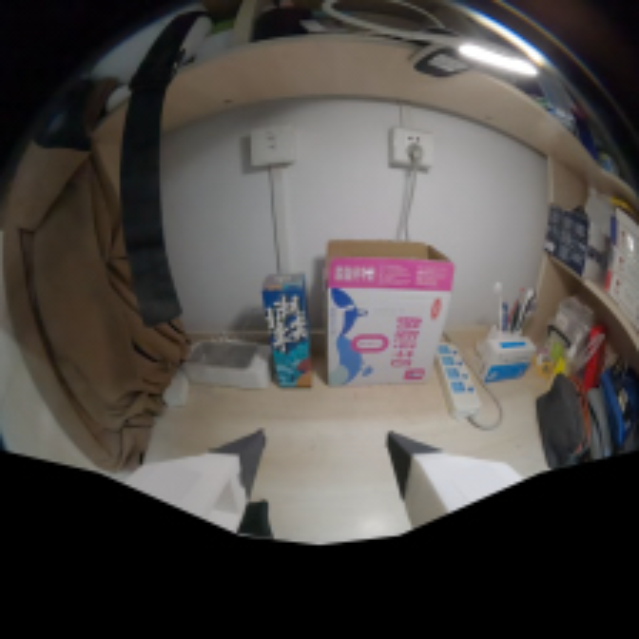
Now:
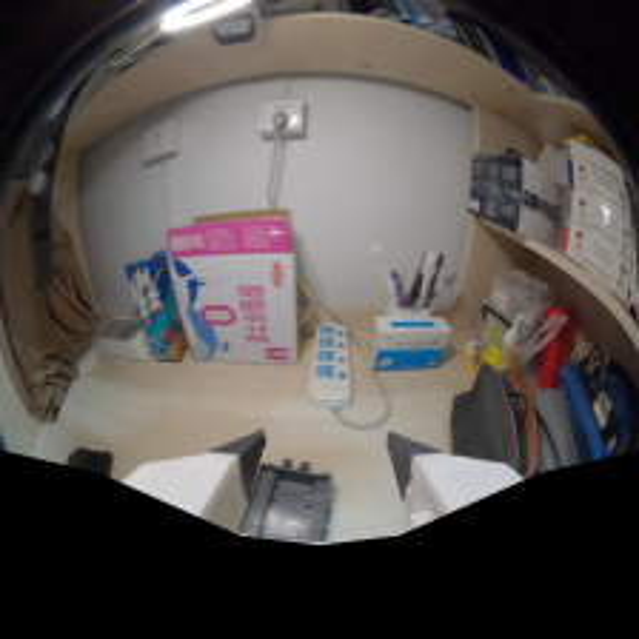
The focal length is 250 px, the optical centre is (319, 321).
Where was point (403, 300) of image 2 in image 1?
[506, 325]
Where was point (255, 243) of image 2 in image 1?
[424, 281]
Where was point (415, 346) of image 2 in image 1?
[513, 362]
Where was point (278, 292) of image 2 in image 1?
[432, 323]
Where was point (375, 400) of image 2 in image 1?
[490, 407]
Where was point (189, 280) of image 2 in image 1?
[348, 311]
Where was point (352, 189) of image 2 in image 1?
[462, 224]
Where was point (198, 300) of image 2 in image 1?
[352, 330]
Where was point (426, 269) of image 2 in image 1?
[523, 301]
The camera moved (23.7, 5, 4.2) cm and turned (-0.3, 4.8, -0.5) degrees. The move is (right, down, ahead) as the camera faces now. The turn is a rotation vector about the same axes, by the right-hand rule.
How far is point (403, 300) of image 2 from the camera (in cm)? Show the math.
Same point in image 1: (506, 325)
Lens distortion: too large to triangulate
Depth ≈ 45.1 cm
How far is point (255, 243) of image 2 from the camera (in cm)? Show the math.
Same point in image 1: (424, 281)
Lens distortion: too large to triangulate
Depth ≈ 35.2 cm
